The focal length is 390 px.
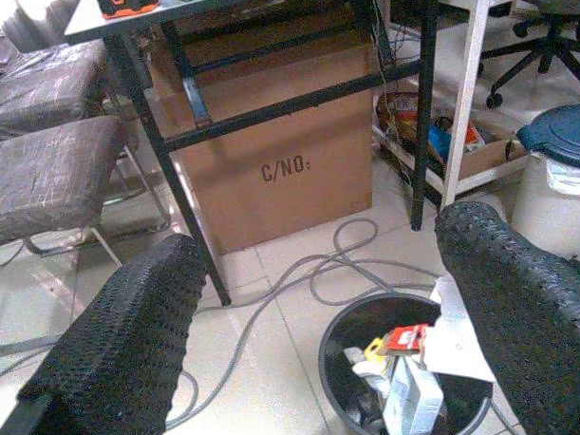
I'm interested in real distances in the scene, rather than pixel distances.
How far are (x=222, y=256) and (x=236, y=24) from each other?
605mm

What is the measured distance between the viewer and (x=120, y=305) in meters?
0.066

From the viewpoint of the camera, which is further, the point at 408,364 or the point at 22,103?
the point at 22,103

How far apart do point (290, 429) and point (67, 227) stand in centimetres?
58.4

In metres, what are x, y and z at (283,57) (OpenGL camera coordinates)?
(-0.015, 0.347, -0.837)

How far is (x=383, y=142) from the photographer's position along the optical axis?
1245 millimetres

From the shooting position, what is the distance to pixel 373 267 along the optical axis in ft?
3.315

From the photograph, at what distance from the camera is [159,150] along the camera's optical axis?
706mm

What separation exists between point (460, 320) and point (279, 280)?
1.701ft

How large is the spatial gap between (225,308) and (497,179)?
2.912ft

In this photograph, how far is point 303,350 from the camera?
0.876 m

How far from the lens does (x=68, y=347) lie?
6.3 cm

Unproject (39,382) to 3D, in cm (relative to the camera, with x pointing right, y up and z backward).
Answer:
(-4.0, -2.6, -6.1)

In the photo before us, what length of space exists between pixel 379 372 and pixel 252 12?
840mm

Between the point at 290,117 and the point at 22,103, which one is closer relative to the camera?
the point at 290,117

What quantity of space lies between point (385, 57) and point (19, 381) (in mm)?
1096

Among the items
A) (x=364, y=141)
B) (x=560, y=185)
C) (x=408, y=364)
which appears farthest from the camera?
(x=364, y=141)

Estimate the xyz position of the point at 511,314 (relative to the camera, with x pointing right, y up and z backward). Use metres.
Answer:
(0.040, -0.018, -0.070)

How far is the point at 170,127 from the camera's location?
835 millimetres

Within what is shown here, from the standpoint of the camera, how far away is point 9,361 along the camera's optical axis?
3.083ft

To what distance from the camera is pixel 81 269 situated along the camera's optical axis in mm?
1133

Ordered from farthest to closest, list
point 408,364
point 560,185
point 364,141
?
point 364,141 → point 560,185 → point 408,364

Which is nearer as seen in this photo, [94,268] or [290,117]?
[290,117]
